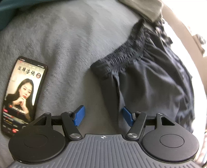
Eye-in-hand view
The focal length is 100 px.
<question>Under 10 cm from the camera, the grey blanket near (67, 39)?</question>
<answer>No</answer>
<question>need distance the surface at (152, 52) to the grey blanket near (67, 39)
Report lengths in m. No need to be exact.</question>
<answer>~0.23 m</answer>
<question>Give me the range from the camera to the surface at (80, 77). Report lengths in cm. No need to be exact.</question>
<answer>Estimated at 18 cm.</answer>
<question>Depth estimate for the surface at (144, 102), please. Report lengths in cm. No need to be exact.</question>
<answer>Roughly 18 cm.</answer>
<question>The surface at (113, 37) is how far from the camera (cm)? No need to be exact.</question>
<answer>It's about 23 cm away.</answer>
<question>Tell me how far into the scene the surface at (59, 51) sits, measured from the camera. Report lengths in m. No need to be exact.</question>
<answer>0.17 m, roughly.</answer>
